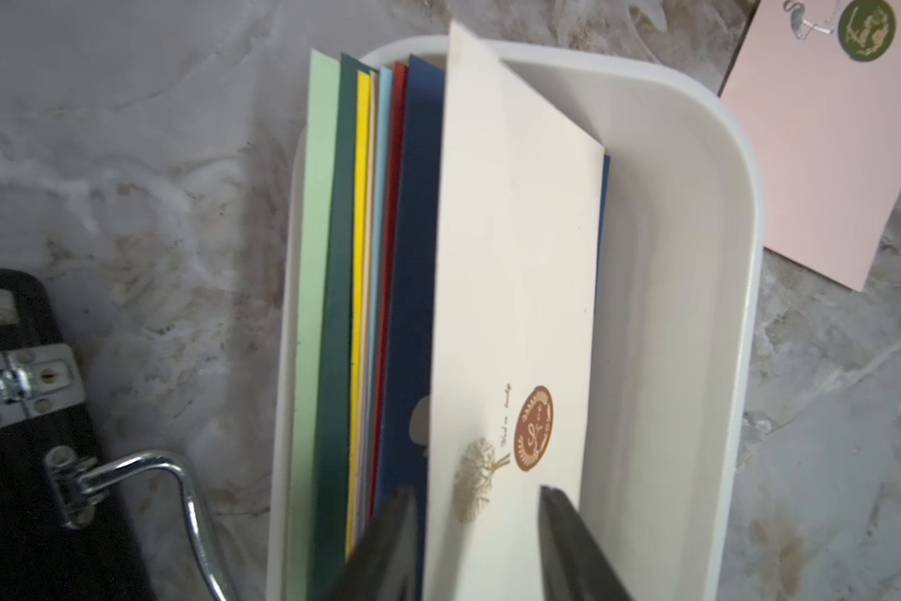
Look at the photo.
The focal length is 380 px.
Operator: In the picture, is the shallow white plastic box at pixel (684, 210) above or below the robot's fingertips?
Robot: above
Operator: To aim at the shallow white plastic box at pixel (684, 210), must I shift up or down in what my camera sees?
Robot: up
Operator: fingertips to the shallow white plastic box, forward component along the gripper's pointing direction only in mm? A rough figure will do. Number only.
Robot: 89
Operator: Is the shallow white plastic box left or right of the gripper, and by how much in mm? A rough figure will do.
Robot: 84 right
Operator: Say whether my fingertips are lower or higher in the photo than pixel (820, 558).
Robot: higher
